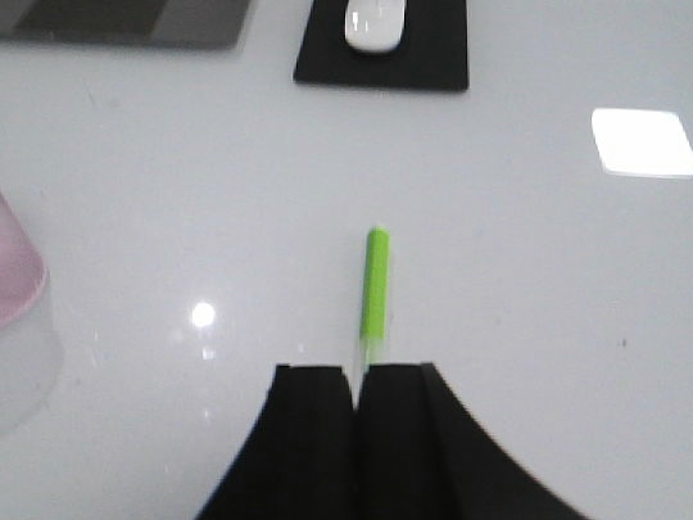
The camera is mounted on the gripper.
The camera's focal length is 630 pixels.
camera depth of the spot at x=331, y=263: 0.450 m
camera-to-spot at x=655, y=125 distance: 0.538 m
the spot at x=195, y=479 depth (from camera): 0.358 m
